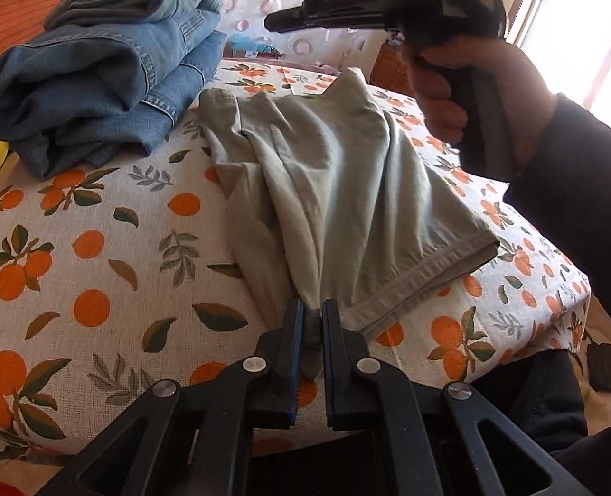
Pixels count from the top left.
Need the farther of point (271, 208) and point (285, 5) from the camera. Point (285, 5).
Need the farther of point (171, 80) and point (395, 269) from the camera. Point (171, 80).
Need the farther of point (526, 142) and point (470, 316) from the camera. Point (470, 316).
